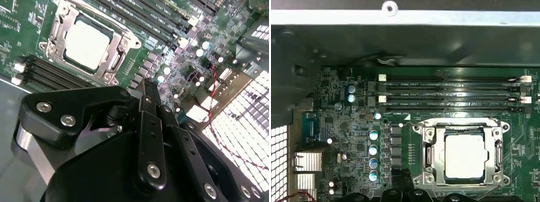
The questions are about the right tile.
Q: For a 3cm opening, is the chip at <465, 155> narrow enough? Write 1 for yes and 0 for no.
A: 0
